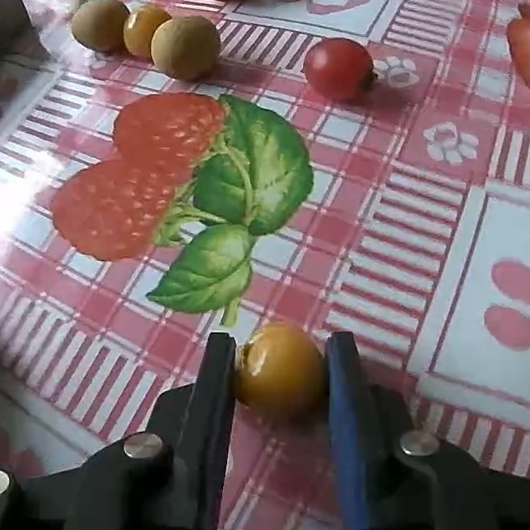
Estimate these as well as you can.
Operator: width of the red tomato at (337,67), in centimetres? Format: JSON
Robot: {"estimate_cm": 2.4}
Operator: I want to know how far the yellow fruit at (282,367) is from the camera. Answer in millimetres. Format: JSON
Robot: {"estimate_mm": 111}
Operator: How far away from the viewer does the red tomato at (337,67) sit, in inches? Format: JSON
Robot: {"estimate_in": 6.5}
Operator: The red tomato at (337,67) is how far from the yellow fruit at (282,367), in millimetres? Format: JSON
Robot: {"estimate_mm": 103}
